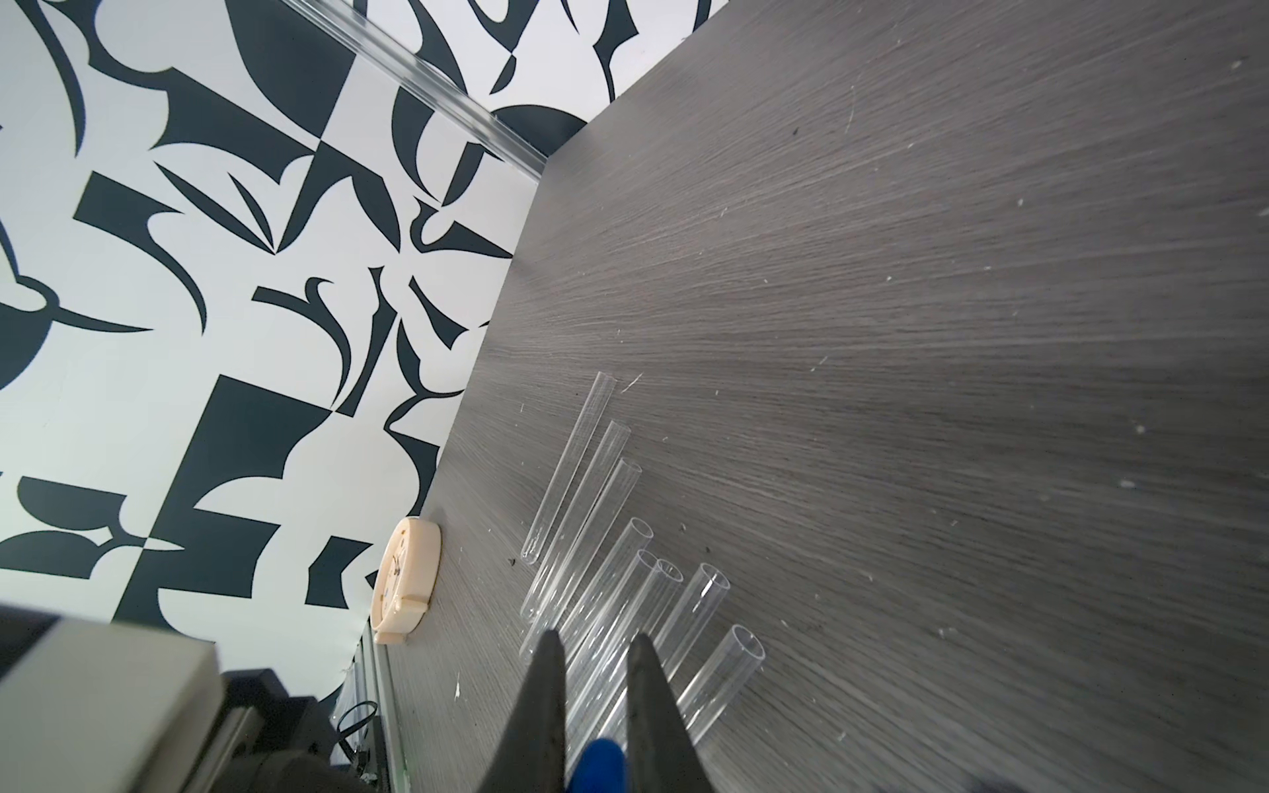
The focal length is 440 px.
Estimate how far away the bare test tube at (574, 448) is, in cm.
34.5
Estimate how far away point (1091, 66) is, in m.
0.15
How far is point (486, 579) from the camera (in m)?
0.42
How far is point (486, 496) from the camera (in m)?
0.49
